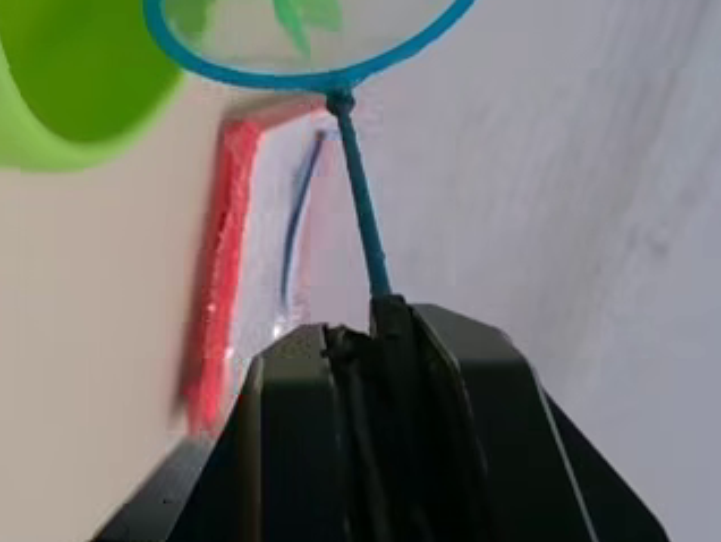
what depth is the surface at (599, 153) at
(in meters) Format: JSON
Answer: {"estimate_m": 0.685}
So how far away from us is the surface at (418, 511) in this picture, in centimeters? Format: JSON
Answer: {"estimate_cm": 6.6}
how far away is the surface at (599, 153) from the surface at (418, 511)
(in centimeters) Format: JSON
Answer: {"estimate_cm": 65.2}
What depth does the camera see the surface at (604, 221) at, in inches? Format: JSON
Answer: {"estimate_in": 27.4}
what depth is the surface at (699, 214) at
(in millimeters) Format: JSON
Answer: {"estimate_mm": 648}
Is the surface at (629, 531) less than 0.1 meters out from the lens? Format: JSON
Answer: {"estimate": true}
